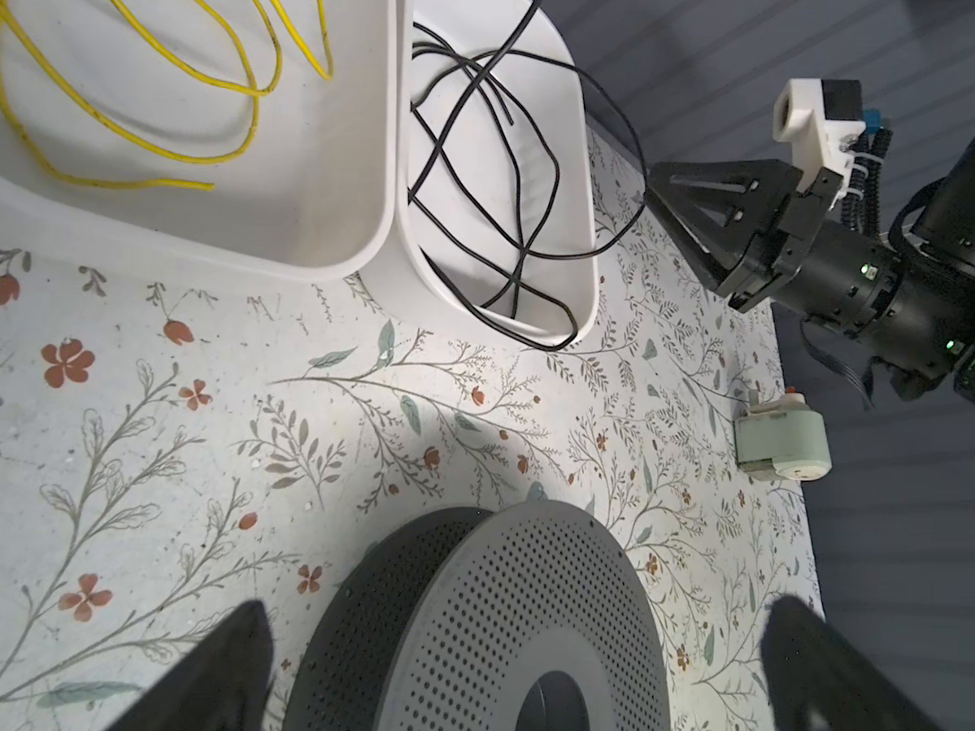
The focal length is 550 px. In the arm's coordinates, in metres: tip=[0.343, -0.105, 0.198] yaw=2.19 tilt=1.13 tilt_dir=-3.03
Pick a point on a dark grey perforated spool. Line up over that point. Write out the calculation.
Dark grey perforated spool: pixel (335, 696)
Where the gripper would land: (170, 616)
Error right in the image ≈ 0.063 m
Error up in the image ≈ -0.029 m
Image right, in the arm's axes = (cos(yaw), sin(yaw)) = (cos(2.19), sin(2.19)) = (-0.580, 0.814)
Image up, in the arm's axes = (-sin(yaw), cos(yaw)) = (-0.814, -0.580)
Move = error right × image right + error up × image up = 0.063 × (-0.580, 0.814) + (-0.029) × (-0.814, -0.580) = (-0.013, 0.068) m
Target = tip + move = (0.343, -0.105) + (-0.013, 0.068) = (0.330, -0.037) m
Distance to move = √((-0.013)² + 0.068²) = 0.069 m
Lined up to begin with (within 0.02 m)? 0.069 ≥ 0.02, so no
